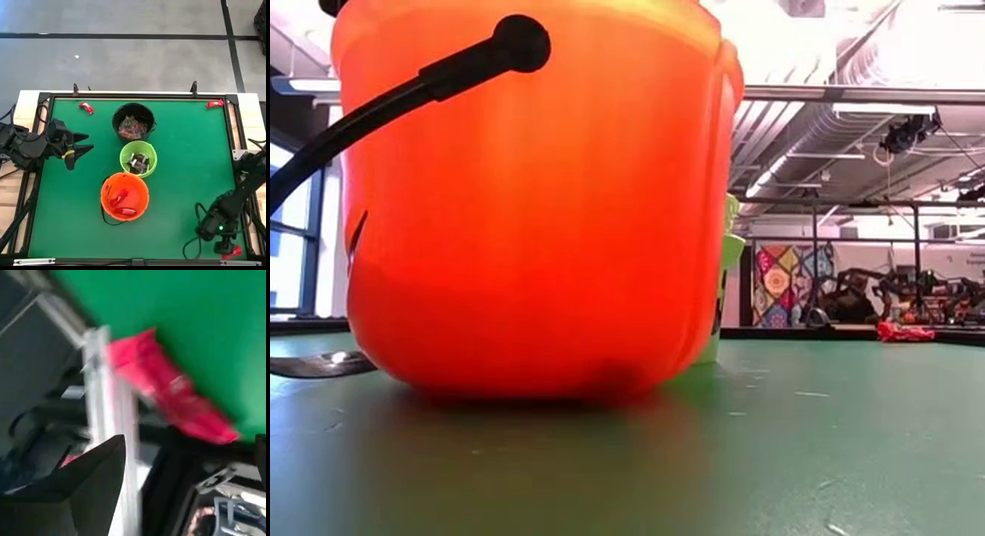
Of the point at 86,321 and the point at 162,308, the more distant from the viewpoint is the point at 86,321.
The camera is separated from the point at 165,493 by 170 mm.
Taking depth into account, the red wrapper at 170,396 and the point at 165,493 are 83 mm apart.
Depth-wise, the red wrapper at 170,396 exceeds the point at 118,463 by 27 mm.
